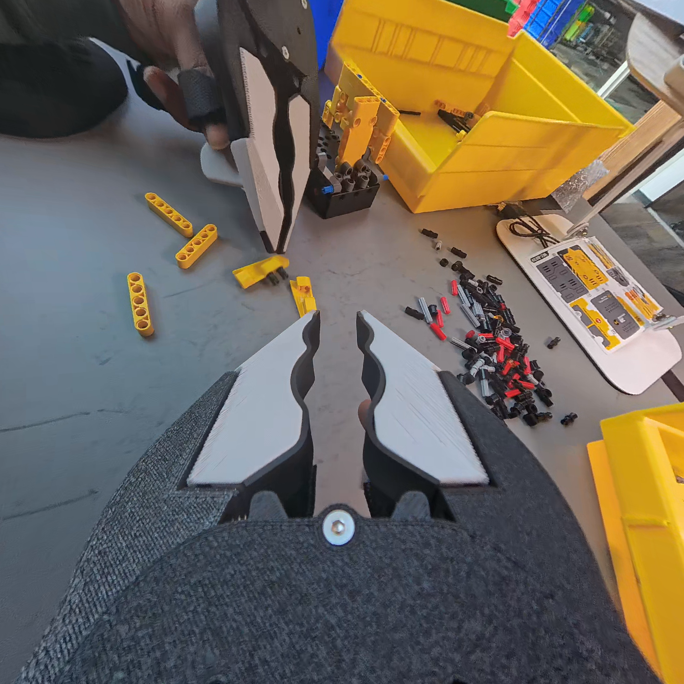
Between the spot at pixel column 440, row 601 and the spot at pixel column 640, row 593, the one that comes first in depth is the spot at pixel column 440, row 601.
Taking depth into account, the spot at pixel column 274, row 470 and the spot at pixel column 578, row 113 are 539 mm apart.
The distance between the lens and the spot at pixel column 542, row 327 is 280 mm.
The Euclidean distance from the spot at pixel column 640, row 593 to the spot at pixel column 440, row 601 measures 213 mm.
The distance from the camera to the spot at pixel column 94, row 149 is 210 mm.
